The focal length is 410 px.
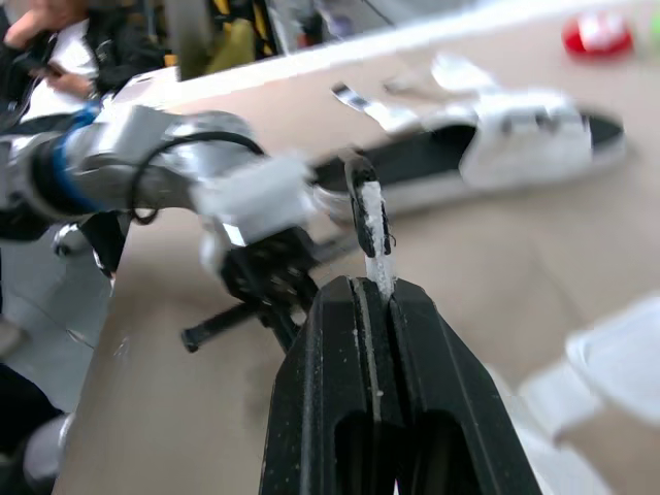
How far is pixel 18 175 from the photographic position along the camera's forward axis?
0.294 m

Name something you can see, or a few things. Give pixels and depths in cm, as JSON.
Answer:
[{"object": "white strap", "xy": [372, 223], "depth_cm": 8.5}]

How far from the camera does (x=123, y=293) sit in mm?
337

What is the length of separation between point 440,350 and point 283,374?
0.026 meters

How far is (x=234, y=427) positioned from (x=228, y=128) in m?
0.187

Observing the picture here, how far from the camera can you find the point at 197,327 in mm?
236

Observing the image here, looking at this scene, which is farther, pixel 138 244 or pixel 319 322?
pixel 138 244

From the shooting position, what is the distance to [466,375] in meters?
0.063

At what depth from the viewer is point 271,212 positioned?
0.620ft

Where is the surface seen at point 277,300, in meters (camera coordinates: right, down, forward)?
(-0.030, 0.028, 0.224)

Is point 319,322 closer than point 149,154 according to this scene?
Yes

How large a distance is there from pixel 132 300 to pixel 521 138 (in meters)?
0.328

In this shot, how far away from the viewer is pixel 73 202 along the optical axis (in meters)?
0.294

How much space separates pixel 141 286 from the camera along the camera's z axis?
0.339m

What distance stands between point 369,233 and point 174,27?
1015 millimetres

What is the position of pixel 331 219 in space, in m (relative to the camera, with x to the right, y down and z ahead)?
(0.000, -0.024, 0.329)

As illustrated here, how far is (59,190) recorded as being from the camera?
290mm

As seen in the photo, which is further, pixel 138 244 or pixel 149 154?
pixel 138 244
